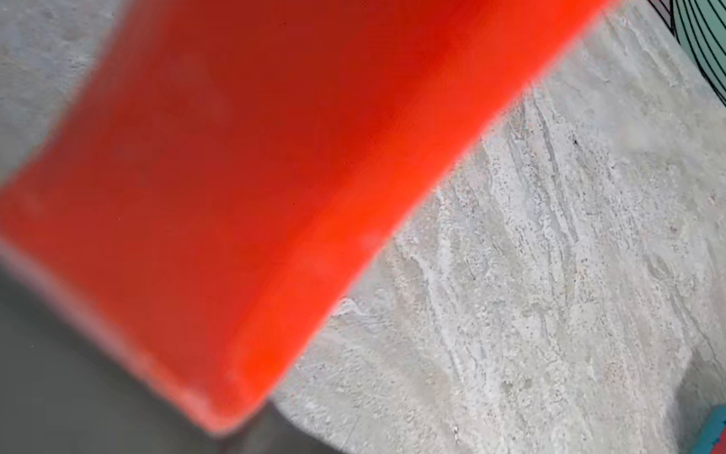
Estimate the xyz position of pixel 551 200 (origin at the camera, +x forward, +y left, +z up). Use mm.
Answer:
(332, -115, 15)

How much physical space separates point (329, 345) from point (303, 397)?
2.3 cm

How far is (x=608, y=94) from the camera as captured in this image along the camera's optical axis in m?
0.382

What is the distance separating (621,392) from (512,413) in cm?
7.6

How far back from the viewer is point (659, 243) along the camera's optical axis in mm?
349

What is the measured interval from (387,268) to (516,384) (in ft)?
0.287

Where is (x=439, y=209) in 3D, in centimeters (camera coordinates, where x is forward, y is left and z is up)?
(30.4, -4.2, 0.8)

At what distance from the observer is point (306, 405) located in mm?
252

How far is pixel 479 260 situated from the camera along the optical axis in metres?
0.302

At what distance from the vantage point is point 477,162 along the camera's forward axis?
323 mm

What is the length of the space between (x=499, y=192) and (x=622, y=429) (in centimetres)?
14.6

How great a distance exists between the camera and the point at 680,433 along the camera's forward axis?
302 millimetres

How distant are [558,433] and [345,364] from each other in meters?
0.117

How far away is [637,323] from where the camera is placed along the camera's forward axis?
1.050 feet

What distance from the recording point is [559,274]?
315 millimetres

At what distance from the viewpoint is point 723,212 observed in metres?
0.384

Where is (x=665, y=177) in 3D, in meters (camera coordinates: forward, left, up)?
(0.374, -0.219, 0.034)

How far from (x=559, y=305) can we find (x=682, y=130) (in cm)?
20.0
